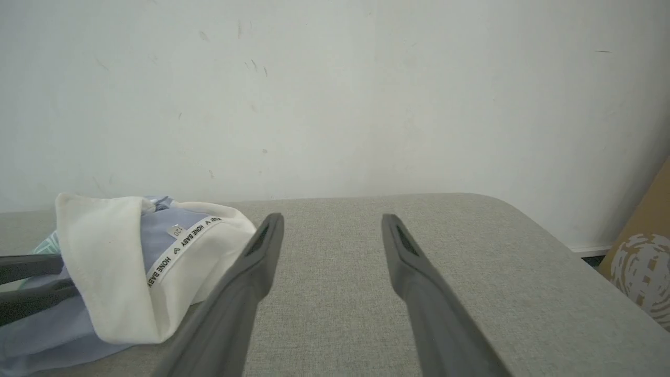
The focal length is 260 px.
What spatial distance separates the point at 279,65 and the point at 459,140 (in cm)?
36.6

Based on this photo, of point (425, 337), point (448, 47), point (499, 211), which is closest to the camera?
point (425, 337)

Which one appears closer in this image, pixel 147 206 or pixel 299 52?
pixel 147 206

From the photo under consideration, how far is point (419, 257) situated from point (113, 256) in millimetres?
208

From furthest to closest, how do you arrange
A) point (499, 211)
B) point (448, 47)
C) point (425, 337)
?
point (448, 47), point (499, 211), point (425, 337)

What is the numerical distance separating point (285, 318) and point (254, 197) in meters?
0.401

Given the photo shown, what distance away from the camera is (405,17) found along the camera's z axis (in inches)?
16.16

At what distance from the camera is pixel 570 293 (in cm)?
23.9

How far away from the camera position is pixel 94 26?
40.9cm

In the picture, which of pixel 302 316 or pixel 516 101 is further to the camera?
pixel 516 101

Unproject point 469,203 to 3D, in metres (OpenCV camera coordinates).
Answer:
(0.211, -0.007, 0.403)

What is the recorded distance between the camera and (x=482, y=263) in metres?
0.275

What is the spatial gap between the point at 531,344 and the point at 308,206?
1.003ft

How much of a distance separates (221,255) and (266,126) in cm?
33.1

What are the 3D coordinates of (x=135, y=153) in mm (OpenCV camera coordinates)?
(-411, -113, 523)

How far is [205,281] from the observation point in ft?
0.761

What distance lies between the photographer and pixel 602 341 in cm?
19.4

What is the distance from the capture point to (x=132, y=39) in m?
0.421

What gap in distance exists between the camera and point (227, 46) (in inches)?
16.95

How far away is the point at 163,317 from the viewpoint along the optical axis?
0.628ft

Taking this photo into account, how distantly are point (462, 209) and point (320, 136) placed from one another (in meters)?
0.288

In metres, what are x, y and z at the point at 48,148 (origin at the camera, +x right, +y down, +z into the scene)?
(-0.601, -0.126, 0.513)

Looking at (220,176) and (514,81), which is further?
(220,176)
